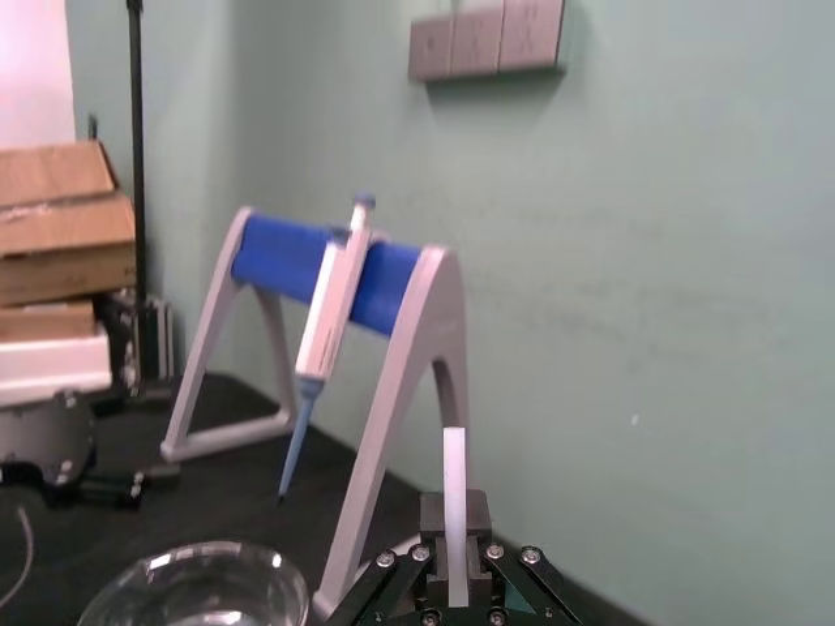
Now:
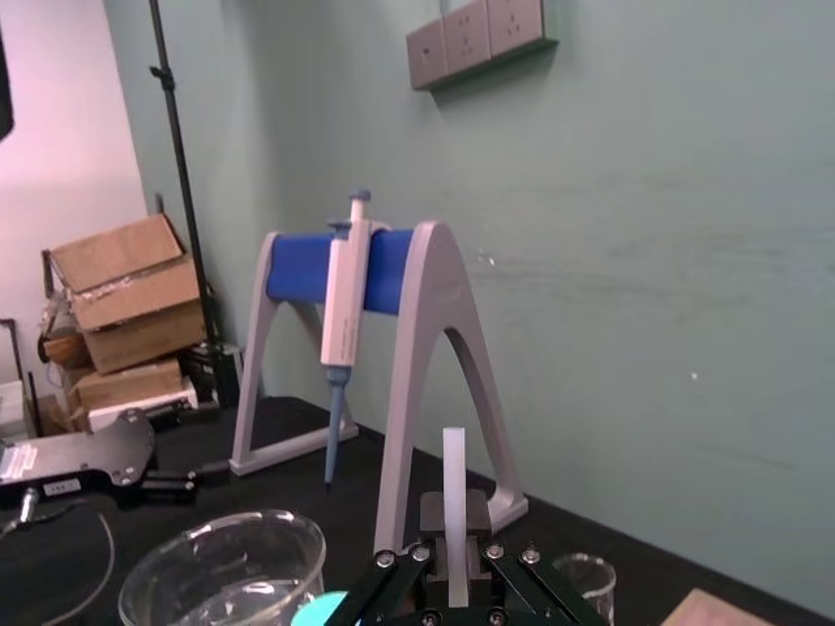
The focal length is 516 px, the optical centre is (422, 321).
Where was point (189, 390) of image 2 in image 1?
[102, 338]
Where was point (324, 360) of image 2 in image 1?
[300, 368]
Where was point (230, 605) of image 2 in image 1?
out of view
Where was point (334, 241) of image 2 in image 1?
[330, 247]
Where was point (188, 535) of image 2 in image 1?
[145, 565]
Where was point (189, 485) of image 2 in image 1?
[136, 490]
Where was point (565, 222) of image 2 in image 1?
[540, 249]
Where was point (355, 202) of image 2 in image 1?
[358, 207]
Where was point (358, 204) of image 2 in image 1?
[361, 209]
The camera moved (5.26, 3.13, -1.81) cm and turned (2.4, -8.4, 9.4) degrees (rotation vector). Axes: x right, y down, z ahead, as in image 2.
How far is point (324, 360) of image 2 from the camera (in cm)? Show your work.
In image 1: (300, 368)
Lens distortion: small
Without the rotation = (300, 368) rotated by (-2.4, 8.4, -9.4) degrees = (388, 401)
Parallax in x = 388 - 324 = 64 px
Pixels from centre = 388 - 422 = -34 px
Depth = (focal length * move right - pixels from centre * move ahead) / parallax = (516 * 5.26 - (-34) * (-1.81)) / 64 = (2714.16 - 61.54) / 64 = 2652.62 / 64 = 41.4 cm
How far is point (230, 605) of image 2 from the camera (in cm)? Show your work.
In image 1: out of view, so can't triangulate
Estimated depth: about 28.0 cm
